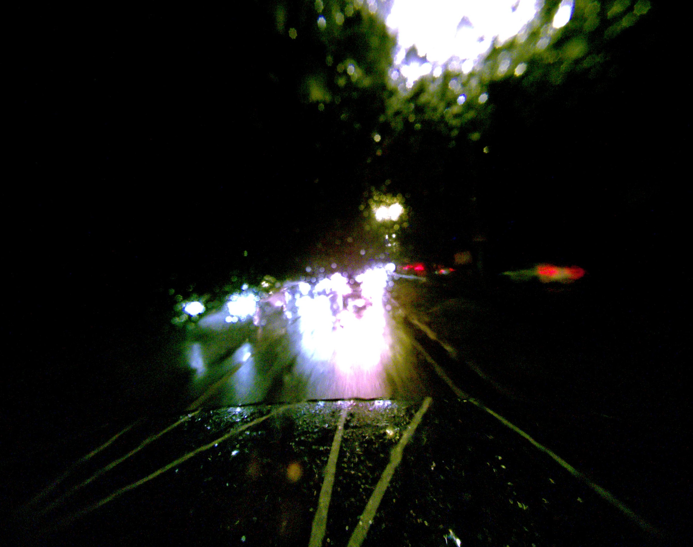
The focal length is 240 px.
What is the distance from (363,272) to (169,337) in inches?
336

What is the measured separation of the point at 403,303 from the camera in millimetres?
11287

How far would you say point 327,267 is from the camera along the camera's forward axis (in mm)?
66589

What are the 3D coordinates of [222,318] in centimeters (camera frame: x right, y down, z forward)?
(-348, 118, 676)

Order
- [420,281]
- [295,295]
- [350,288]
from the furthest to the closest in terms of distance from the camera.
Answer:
[295,295], [420,281], [350,288]

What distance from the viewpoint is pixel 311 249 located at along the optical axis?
5692cm

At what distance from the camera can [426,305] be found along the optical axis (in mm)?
9619

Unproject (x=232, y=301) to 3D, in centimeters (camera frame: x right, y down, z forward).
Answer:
(-332, 71, 701)

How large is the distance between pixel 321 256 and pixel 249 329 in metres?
50.7

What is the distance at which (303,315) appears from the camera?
32.3 ft

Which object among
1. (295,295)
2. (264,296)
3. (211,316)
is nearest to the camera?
(211,316)

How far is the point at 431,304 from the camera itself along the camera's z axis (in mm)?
9853

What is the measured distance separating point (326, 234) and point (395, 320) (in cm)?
5902

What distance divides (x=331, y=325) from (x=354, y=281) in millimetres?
4472

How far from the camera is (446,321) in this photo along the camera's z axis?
689 cm

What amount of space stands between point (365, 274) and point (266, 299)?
19.9 ft

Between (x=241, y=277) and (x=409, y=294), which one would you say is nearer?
(x=409, y=294)

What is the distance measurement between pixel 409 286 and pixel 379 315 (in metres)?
9.29

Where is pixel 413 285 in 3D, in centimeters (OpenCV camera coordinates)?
(449, 67, 1673)

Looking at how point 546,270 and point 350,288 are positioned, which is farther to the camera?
point 546,270

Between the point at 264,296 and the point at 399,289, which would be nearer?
the point at 264,296

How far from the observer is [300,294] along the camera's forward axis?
793 inches

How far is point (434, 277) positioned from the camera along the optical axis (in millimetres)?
13002
